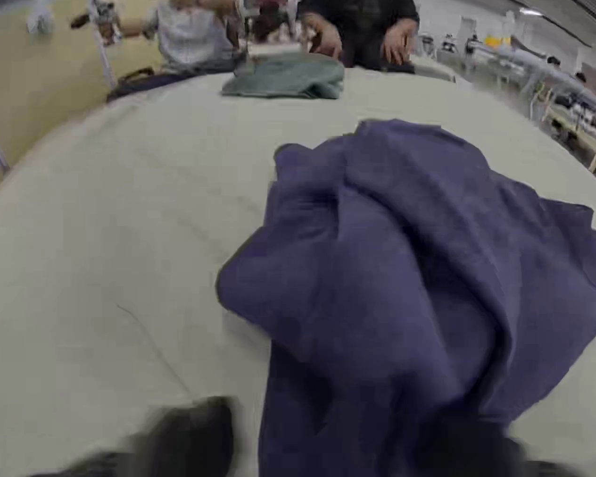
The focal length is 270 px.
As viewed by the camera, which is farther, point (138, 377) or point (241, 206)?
point (241, 206)

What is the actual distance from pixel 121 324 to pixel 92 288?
63 millimetres

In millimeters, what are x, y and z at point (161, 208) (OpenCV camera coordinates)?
(-152, -38, 279)

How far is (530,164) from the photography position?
0.369 m

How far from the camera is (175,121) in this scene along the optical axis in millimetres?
543

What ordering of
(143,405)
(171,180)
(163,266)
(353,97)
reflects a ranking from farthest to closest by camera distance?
(353,97), (171,180), (163,266), (143,405)

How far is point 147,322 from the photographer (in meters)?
0.179

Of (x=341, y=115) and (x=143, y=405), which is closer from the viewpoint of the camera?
(x=143, y=405)

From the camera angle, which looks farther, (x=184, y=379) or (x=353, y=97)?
(x=353, y=97)

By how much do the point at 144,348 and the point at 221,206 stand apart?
0.154 metres

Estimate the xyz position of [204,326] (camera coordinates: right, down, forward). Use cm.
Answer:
(-6.7, 6.0, 17.5)

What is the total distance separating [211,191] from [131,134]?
44.0 centimetres

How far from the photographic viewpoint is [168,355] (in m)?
0.160

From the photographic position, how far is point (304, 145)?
366mm

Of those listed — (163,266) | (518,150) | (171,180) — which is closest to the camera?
(163,266)

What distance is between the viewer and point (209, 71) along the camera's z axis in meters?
1.042

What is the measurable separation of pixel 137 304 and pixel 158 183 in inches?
7.52

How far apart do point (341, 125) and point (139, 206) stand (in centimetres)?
32.6

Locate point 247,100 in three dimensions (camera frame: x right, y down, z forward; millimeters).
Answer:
(-126, -338, 603)

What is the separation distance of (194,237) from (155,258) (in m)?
0.040

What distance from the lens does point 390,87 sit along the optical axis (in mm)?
709

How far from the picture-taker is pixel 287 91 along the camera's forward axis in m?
0.566

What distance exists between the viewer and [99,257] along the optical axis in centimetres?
23.4
